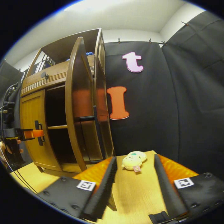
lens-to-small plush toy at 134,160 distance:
576 millimeters
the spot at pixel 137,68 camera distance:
912 millimeters
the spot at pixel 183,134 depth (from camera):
732 millimeters
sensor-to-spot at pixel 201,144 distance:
508 millimeters
